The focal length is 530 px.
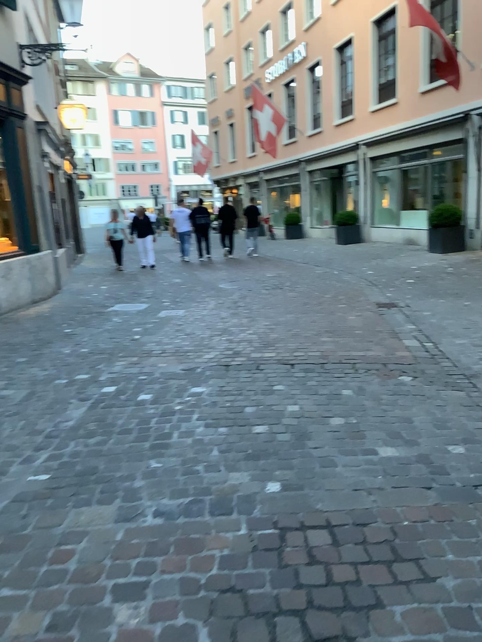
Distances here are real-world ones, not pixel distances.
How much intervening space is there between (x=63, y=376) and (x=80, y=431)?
3.92 feet

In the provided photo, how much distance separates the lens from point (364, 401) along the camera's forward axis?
3367 mm

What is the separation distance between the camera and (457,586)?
172 cm

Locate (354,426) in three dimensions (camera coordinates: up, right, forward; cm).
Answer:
(-63, 64, 300)

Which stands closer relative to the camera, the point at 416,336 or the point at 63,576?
the point at 63,576

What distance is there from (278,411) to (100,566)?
1573 mm

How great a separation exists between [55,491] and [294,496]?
1104mm

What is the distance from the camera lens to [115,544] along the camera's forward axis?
2.05m

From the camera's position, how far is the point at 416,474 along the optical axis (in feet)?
8.07

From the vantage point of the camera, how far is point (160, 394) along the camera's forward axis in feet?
12.1

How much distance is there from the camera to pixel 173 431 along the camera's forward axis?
306cm

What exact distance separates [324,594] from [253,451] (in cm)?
108

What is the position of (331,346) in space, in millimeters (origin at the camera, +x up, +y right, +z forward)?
(-284, 807, 4695)

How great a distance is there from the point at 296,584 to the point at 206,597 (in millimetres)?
301

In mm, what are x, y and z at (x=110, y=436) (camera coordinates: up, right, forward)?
(-701, -741, 3045)

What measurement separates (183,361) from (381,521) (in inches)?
103

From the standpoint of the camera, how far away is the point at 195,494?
2.38 m

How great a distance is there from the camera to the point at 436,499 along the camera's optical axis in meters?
2.25

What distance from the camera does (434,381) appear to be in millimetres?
3674
